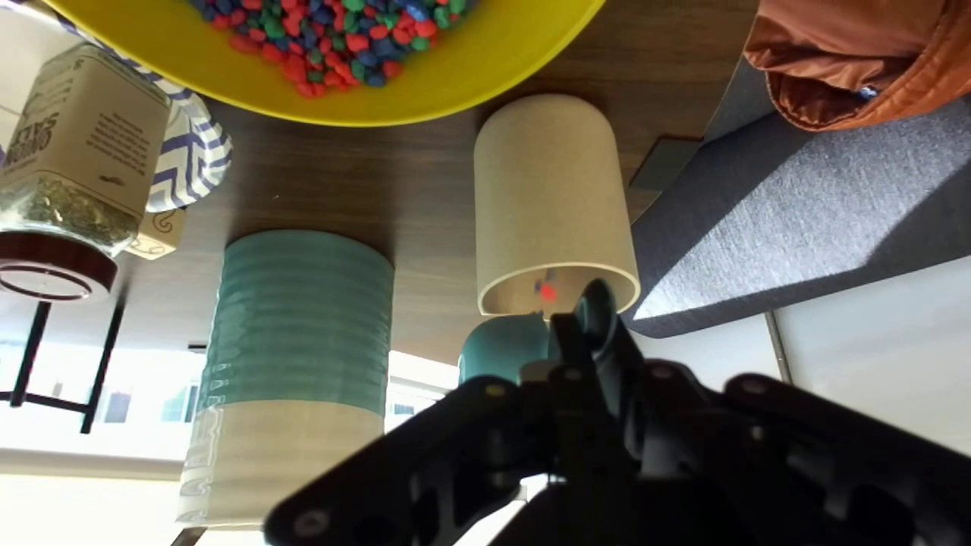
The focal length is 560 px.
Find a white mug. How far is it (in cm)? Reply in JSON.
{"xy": [553, 197], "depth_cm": 26.5}
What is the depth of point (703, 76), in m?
0.292
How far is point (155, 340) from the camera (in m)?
0.652
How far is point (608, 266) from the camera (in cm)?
25.6
